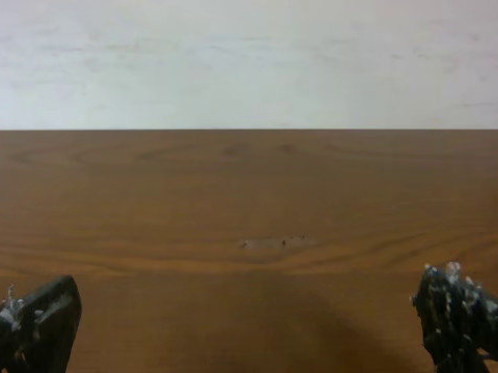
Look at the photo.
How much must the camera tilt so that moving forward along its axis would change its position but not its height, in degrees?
33°

